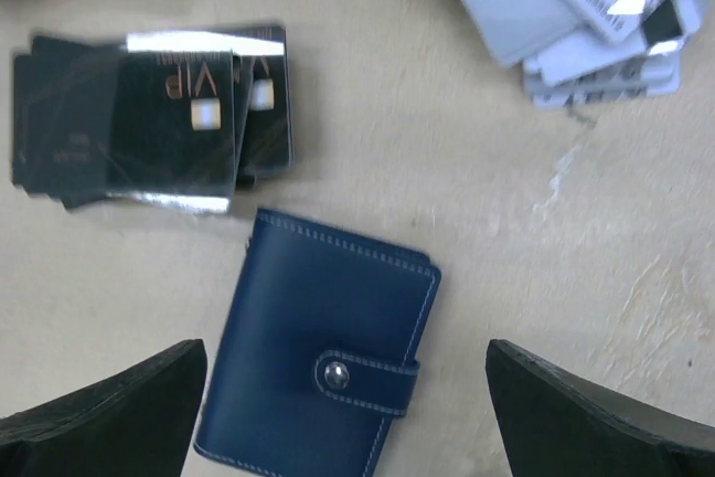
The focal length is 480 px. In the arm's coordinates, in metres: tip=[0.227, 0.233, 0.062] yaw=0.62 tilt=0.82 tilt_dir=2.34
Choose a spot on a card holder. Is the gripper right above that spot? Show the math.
Card holder: pixel (313, 331)
Going straight down, the gripper lands at: (361, 338)
Gap right in the image ≈ -0.019 m
Gap up in the image ≈ 0.003 m
Image right, in the arm's axes = (cos(yaw), sin(yaw)) = (cos(0.62), sin(0.62)) = (0.814, 0.581)
Image up, in the arm's axes = (-sin(yaw), cos(yaw)) = (-0.581, 0.814)
Move = gap right × image right + gap up × image up = -0.019 × (0.814, 0.581) + 0.003 × (-0.581, 0.814) = (-0.017, -0.009) m
Target = tip + move = (0.227, 0.233) + (-0.017, -0.009) = (0.210, 0.224) m
Length of the move = √((-0.017)² + (-0.009)²) = 0.019 m
Lined up (within 0.02 m)? 0.019 < 0.02, so yes
